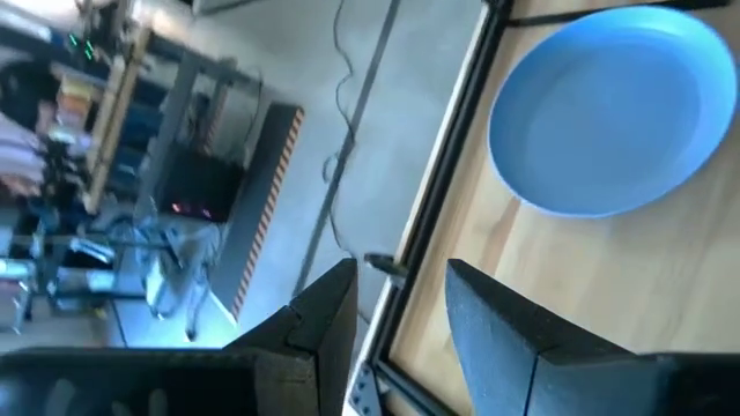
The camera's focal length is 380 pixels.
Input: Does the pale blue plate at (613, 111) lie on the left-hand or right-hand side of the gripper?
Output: right
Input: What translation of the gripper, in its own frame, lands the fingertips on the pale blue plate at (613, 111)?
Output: right by 8.5 inches, up by 1.0 inches and forward by 10.5 inches
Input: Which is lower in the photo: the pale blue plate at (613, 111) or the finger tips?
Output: the finger tips
